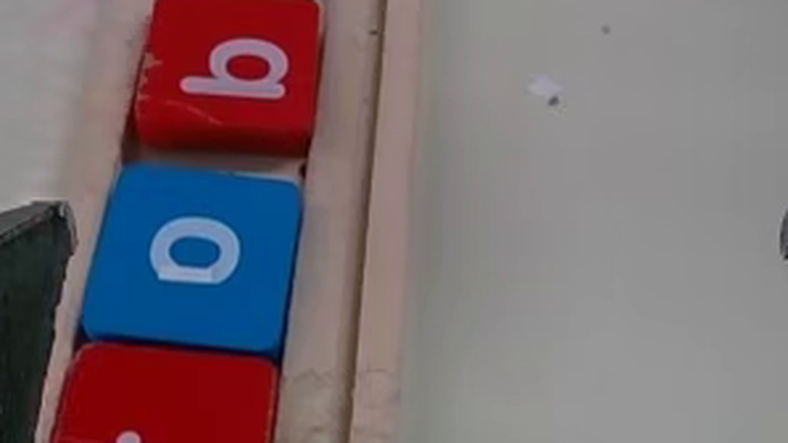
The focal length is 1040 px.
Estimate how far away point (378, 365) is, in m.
0.16
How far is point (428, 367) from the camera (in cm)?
16.3
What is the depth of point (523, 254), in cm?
17.4
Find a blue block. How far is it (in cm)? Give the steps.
Pixel: (193, 265)
Edge pixels: (98, 248), (291, 272)
Apparent span = √((291 − 98)² + (272 − 248)²) = 194 px
Physical span ≈ 3.1 cm
Distance from the camera = focal length × physical span / apparent span = 1040 × 3.1 / 194 = 16.6 cm
